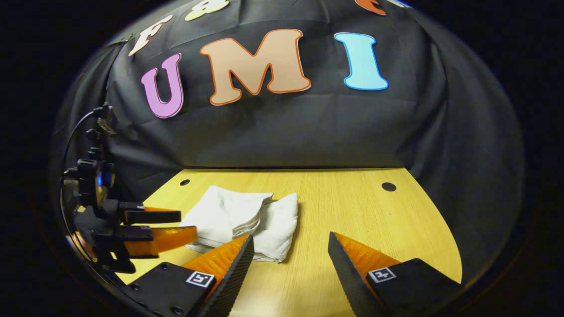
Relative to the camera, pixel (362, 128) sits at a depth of 53.4 centimetres.
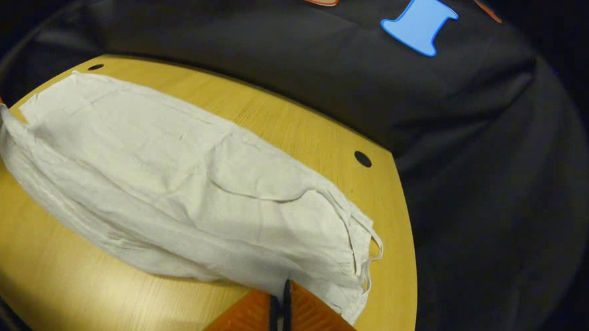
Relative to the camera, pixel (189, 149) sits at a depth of 27.2 centimetres.
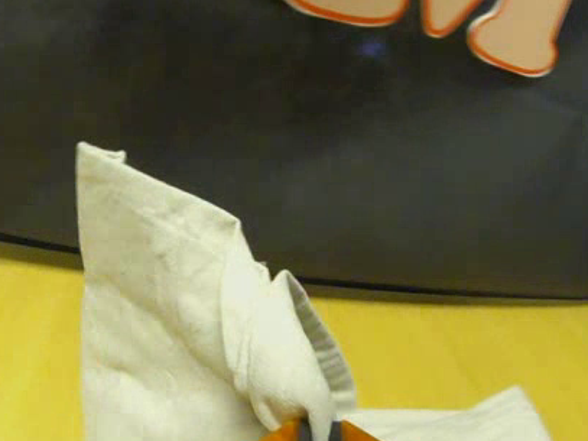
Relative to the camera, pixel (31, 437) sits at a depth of 25.6 centimetres.
